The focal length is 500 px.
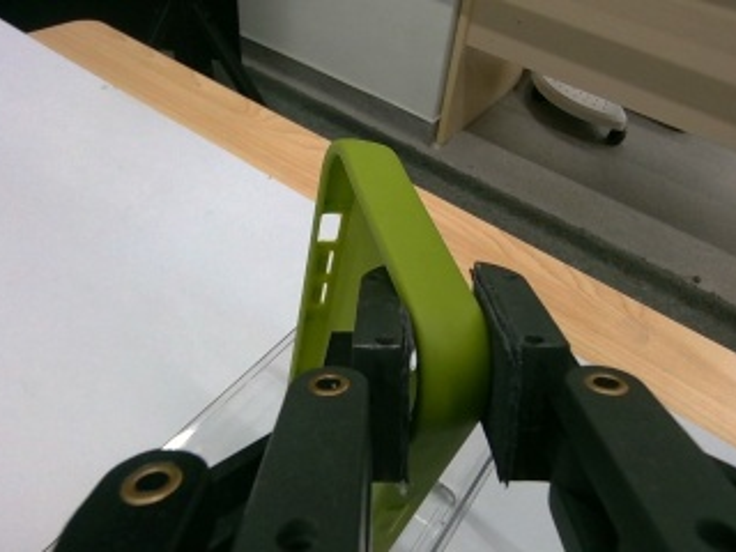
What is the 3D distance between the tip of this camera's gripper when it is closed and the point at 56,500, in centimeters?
22.2

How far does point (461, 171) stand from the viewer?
59.59 inches

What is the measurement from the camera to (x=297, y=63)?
5.654 feet

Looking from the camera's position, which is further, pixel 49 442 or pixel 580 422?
pixel 49 442

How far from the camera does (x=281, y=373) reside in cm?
28.8

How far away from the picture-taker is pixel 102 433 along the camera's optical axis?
0.258 metres

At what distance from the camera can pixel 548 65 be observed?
1226mm

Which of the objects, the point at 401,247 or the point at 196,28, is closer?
the point at 401,247

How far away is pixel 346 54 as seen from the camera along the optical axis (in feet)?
5.188

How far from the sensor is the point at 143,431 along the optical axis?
0.852 feet

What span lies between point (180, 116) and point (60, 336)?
0.911ft

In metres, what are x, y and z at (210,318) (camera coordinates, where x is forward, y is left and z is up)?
(0.310, 0.095, -0.026)

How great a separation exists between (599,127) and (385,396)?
6.372 ft

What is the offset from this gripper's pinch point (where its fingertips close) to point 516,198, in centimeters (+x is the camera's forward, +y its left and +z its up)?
(132.9, -42.0, 23.2)

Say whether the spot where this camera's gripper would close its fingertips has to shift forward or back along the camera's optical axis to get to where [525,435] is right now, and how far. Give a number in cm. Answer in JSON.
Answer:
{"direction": "back", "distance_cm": 3.7}

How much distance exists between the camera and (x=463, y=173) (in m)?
1.503

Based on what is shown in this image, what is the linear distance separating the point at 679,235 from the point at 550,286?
4.142 feet

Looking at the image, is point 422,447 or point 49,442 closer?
point 422,447

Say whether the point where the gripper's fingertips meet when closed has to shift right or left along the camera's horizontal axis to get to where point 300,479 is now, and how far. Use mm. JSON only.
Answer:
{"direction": "left", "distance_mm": 22}

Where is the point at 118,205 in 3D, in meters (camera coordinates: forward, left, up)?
(0.372, 0.180, 0.051)

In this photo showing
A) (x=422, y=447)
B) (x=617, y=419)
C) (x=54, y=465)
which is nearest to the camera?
(x=617, y=419)

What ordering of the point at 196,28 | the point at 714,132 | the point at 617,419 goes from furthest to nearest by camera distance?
the point at 196,28 → the point at 714,132 → the point at 617,419

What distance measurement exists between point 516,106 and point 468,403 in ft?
6.247

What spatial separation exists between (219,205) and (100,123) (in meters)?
0.155

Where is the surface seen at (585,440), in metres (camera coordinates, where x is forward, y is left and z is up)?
(0.060, -0.027, -0.020)

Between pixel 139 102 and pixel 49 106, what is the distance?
0.072 meters

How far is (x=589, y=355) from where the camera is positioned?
331 millimetres
